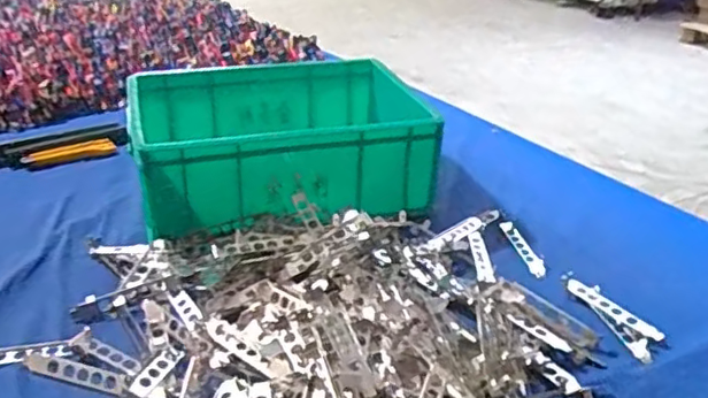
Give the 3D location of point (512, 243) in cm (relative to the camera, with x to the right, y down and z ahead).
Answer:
(21.2, 5.9, 92.4)

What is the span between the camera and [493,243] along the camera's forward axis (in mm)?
921

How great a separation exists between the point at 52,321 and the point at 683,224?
2.868ft

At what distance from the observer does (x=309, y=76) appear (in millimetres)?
1169

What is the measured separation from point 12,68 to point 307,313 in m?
1.105

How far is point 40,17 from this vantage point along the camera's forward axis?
6.342 ft

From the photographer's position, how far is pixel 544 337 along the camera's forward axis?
0.723 metres

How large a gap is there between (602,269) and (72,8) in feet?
5.887

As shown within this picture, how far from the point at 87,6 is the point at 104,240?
56.74 inches

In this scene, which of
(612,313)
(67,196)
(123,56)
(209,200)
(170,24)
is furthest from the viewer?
(170,24)

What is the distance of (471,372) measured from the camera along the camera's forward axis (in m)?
0.652

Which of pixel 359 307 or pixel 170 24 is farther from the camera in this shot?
pixel 170 24

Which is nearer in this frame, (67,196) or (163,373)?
(163,373)

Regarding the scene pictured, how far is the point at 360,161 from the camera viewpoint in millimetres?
920

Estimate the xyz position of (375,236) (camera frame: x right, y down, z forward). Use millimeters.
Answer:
(25, 44, 807)

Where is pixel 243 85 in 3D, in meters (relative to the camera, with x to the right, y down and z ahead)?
(-0.182, -0.186, 1.132)

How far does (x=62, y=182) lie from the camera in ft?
3.412

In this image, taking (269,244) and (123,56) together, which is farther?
(123,56)

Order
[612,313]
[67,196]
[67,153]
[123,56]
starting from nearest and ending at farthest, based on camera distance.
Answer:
1. [612,313]
2. [67,196]
3. [67,153]
4. [123,56]

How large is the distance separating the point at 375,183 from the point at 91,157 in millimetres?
495

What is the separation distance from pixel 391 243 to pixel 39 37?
50.91 inches

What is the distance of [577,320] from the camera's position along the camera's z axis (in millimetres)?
761

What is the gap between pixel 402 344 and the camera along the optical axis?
0.661 m
